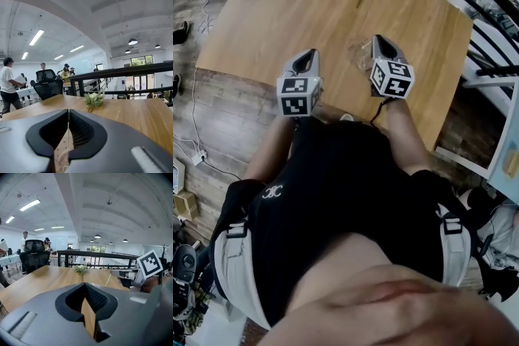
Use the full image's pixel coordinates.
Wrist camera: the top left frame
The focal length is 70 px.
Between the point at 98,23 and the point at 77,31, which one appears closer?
the point at 98,23

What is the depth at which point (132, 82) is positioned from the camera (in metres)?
6.775

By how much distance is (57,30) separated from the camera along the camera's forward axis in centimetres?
261.8

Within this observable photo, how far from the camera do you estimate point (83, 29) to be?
1.455 metres

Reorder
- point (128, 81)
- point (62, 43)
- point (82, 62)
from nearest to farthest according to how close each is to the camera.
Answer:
1. point (62, 43)
2. point (82, 62)
3. point (128, 81)

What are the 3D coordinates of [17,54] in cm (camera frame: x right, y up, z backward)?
(-562.9, 262.3, -318.9)

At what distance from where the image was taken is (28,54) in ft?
12.845

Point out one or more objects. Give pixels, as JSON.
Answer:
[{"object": "black railing", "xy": [141, 68]}]

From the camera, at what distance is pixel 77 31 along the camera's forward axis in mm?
3192

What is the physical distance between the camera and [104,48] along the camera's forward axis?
140.81 inches

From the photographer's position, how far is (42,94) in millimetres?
964

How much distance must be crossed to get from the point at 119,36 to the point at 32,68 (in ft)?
25.472

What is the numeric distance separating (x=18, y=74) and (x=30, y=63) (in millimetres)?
1513

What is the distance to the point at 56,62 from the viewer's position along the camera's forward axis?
638.1 cm

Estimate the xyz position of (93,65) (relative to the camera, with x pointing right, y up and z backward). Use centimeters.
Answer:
(60.7, 169.4, -530.8)

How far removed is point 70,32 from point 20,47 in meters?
3.666

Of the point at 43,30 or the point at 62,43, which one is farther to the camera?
the point at 62,43

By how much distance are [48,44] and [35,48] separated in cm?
116.7
